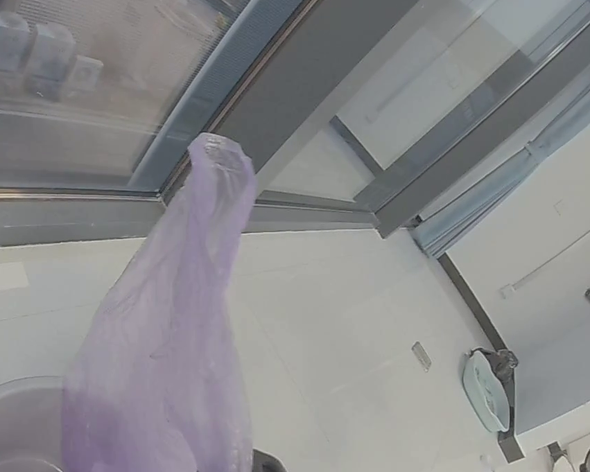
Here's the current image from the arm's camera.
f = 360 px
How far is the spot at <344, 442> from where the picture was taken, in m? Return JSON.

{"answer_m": 0.80}

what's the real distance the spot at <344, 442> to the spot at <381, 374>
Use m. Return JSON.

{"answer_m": 0.38}

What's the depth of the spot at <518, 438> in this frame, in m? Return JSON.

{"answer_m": 1.63}

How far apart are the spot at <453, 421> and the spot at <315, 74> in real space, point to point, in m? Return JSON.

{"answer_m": 1.43}

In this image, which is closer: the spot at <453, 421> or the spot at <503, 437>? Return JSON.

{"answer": "spot at <453, 421>"}

